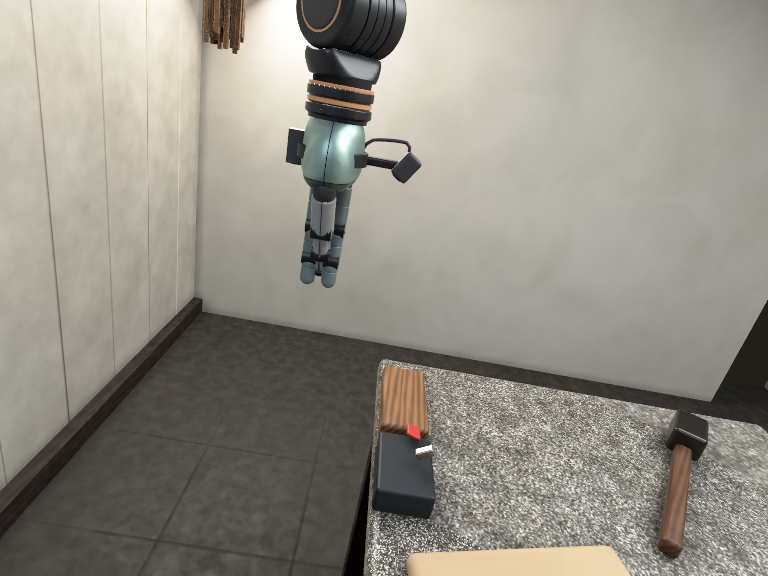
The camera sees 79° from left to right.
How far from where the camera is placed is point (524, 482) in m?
0.808

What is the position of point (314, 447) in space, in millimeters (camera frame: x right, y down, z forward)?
(-271, 621, 1819)

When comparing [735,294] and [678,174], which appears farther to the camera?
[735,294]

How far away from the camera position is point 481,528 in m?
0.702

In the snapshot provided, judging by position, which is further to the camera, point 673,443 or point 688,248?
point 688,248

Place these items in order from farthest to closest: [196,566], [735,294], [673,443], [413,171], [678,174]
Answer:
1. [735,294]
2. [678,174]
3. [196,566]
4. [673,443]
5. [413,171]

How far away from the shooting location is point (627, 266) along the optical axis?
2.448 m

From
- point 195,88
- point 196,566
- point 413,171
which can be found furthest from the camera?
point 195,88

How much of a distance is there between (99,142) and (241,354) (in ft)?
3.791

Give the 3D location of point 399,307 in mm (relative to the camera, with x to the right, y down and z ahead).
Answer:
(85, 107, 2574)

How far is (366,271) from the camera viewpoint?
2.497 metres

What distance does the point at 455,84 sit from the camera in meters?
2.134

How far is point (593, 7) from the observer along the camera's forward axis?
200.3 cm

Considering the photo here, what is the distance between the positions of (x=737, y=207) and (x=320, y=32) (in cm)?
265.7

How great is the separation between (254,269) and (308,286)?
301mm

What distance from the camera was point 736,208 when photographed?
7.603ft

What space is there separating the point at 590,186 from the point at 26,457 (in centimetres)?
248.8

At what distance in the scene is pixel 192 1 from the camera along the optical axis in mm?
1936

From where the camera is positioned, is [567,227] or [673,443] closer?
[673,443]

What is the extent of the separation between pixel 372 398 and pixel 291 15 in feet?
5.735

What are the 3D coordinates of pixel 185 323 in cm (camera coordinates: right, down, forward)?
(-101.6, 18.2, 239.1)

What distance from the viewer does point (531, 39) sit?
2.056m

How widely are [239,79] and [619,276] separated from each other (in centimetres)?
213.6
